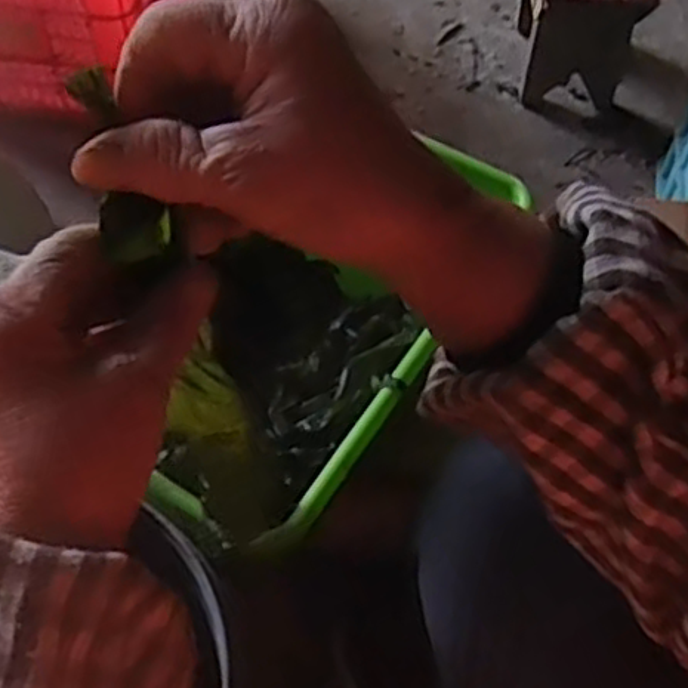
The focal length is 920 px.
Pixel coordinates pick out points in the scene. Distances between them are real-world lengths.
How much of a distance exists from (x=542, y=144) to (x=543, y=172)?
0.05 metres

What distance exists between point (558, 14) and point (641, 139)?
0.27 meters

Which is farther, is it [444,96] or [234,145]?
[444,96]

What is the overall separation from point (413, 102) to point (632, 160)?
371mm

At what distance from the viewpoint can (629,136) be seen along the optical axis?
4.815 ft

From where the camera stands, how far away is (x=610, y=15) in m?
1.31

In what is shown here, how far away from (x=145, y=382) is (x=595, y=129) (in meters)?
1.32

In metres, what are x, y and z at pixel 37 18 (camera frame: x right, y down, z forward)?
(-0.420, -0.447, 1.299)

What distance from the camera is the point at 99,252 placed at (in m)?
0.29

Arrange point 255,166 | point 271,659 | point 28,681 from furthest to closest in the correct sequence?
point 271,659 → point 255,166 → point 28,681

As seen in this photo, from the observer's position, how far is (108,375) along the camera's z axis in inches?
10.74

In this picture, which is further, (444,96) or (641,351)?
(444,96)

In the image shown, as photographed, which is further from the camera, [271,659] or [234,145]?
[271,659]

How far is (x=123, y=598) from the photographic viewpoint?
254 mm

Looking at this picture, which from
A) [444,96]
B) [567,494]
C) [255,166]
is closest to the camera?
[255,166]

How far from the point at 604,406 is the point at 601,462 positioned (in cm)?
2.1

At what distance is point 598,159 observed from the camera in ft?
4.70

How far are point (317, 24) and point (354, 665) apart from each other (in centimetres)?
67.3

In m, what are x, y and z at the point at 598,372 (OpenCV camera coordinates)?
(0.072, 0.008, 0.257)

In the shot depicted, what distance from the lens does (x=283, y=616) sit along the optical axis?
2.716 feet

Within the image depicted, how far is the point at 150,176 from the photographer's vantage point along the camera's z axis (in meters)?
0.27

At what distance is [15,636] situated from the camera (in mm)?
235

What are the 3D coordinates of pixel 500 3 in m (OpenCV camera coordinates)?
(0.288, -0.623, 1.688)
